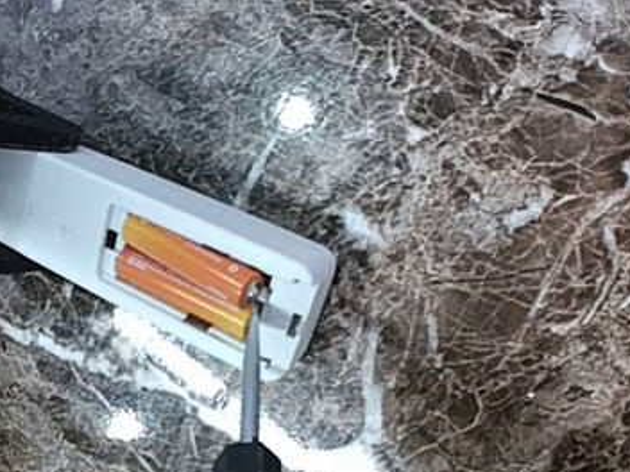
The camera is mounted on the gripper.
Let me know the depth of point (242, 45).
1) 8 in
2) 4 in
1)
What's the distance between point (199, 233) and point (473, 75)?
1) 3 in
2) 2 in
1)
Estimate how far from the lens point (337, 272) is.
1) 7 in
2) 11 in
1)
